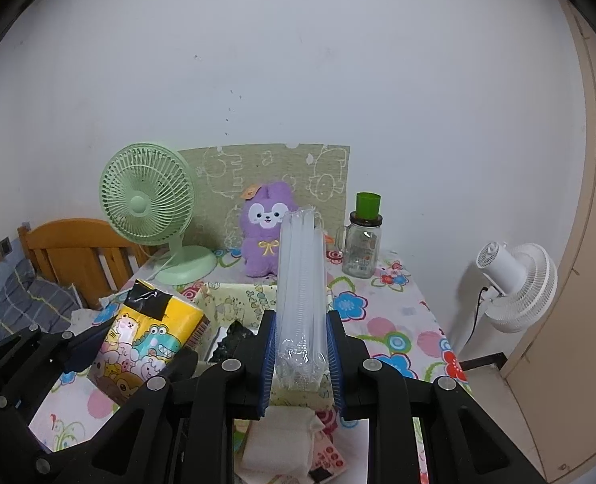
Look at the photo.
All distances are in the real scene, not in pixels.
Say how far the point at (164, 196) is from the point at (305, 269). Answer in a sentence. The real-world distance between the point at (164, 196) and the point at (305, 269) is approximately 15.0 inches.
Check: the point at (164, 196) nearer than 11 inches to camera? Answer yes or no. No
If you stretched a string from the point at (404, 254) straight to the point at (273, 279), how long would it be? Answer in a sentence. The point at (404, 254) and the point at (273, 279) sit about 15.6 inches from each other.
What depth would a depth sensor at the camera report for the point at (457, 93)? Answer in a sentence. The point at (457, 93) is at a depth of 18.7 inches.
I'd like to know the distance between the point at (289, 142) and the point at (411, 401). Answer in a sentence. distance from the point at (289, 142) to the point at (411, 401) is roughly 23.0 inches
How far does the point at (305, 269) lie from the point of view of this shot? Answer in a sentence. The distance between the lens and the point at (305, 269) is 5.0 inches.
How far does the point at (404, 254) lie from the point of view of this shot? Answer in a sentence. The point at (404, 254) appears at a camera distance of 26.8 inches.
